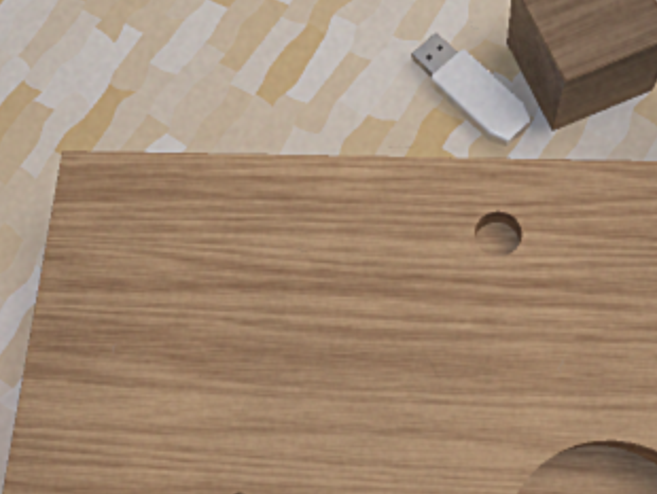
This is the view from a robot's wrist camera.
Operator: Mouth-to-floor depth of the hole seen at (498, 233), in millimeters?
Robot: 10 mm
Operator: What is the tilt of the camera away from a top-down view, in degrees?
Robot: 19°
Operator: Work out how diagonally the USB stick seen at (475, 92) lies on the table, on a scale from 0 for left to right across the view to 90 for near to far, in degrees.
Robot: 49°
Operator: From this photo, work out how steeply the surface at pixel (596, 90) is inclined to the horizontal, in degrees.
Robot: 90°
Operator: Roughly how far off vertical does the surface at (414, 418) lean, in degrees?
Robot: 90°
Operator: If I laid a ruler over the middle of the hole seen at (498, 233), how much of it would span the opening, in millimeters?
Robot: 13 mm
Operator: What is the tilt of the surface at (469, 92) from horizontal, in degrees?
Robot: 1°
